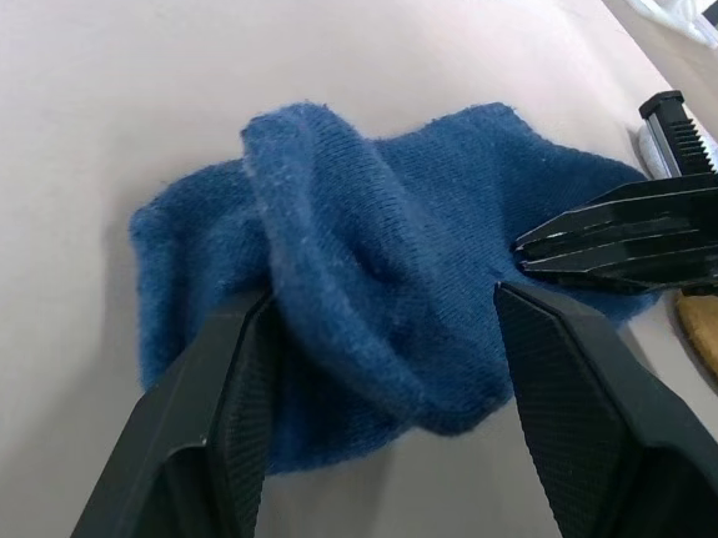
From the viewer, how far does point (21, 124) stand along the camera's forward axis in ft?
0.330

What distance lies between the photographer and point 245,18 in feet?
0.517

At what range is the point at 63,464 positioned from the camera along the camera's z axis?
0.245 ft

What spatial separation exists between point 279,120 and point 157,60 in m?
0.063

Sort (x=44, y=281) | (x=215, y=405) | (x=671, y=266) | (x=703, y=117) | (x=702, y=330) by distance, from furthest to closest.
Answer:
1. (x=703, y=117)
2. (x=702, y=330)
3. (x=671, y=266)
4. (x=44, y=281)
5. (x=215, y=405)

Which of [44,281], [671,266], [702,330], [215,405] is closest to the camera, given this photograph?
[215,405]

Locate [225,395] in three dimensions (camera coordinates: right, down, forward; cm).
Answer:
(-1.8, 1.7, 6.6)

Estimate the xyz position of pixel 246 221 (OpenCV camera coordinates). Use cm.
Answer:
(-2.3, -1.0, 10.0)

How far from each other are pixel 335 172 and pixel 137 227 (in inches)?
1.59

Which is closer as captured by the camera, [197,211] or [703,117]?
[197,211]

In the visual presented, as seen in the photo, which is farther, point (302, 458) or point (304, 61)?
point (304, 61)

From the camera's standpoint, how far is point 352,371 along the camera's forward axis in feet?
0.272

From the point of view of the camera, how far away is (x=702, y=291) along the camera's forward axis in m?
0.166

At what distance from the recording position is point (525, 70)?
0.250m

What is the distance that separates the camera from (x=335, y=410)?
0.314 ft

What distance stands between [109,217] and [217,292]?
29mm

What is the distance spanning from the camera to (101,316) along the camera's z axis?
8.8 cm

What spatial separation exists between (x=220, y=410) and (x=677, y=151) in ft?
0.636

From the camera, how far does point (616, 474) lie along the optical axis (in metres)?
0.063

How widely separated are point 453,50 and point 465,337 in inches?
6.26

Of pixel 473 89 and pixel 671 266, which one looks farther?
pixel 473 89

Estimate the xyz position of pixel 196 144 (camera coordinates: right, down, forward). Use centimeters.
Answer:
(-4.0, -3.1, 11.9)
